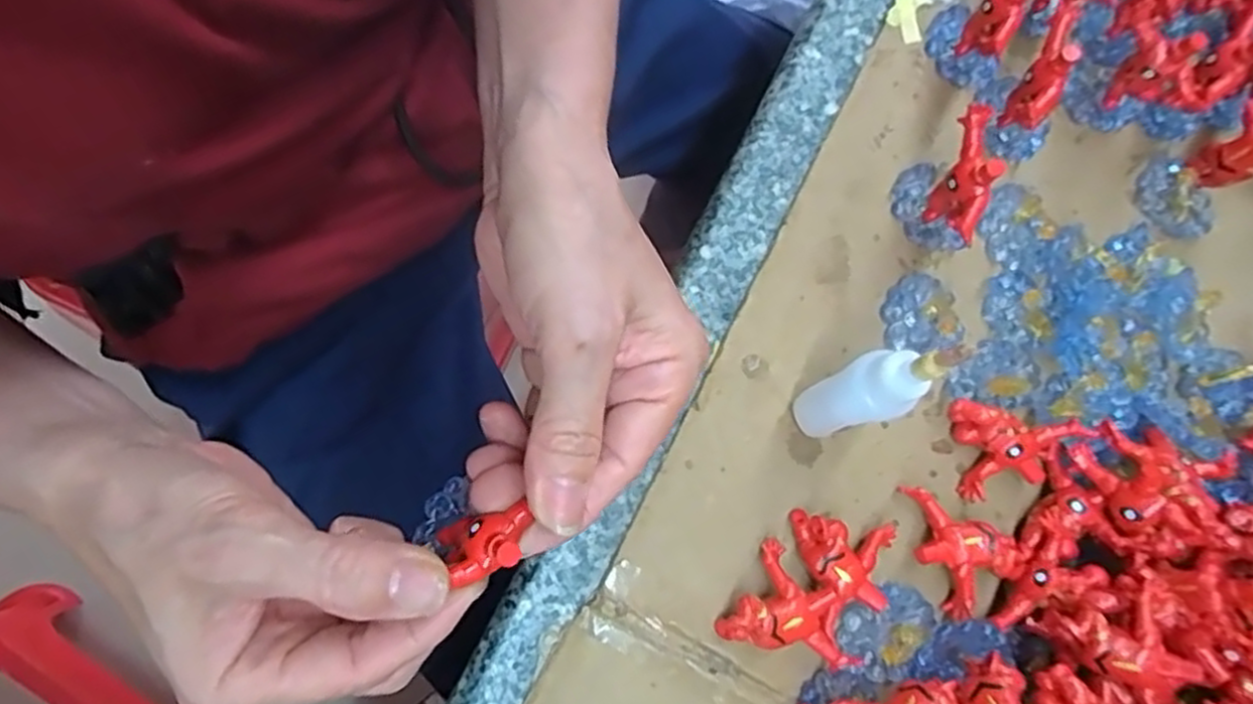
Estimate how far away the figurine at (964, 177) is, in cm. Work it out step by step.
Edges: (993, 111), (948, 225)
Actual size ~ 4.8 cm
Size in the image = sqrt((993 - 948)**2 + (225 - 111)**2) = 123 px
Focal length ~ 740 px
Depth = focal length * actual size / size in the image = 740 * 4.8 / 123 = 28.9 cm
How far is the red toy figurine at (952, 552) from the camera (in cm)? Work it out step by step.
Edges: (902, 486), (968, 618)
Actual size ~ 5.5 cm
Size in the image = sqrt((968 - 902)**2 + (618 - 486)**2) = 148 px
Depth = focal length * actual size / size in the image = 740 * 5.5 / 148 = 27.5 cm
